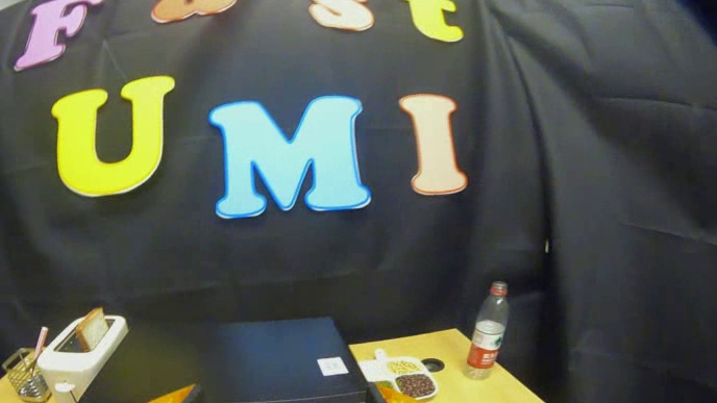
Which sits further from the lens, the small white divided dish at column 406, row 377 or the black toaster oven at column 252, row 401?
the small white divided dish
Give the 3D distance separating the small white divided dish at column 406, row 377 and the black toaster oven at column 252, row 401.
38.5 centimetres
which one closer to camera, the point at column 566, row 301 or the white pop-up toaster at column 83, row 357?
the white pop-up toaster at column 83, row 357
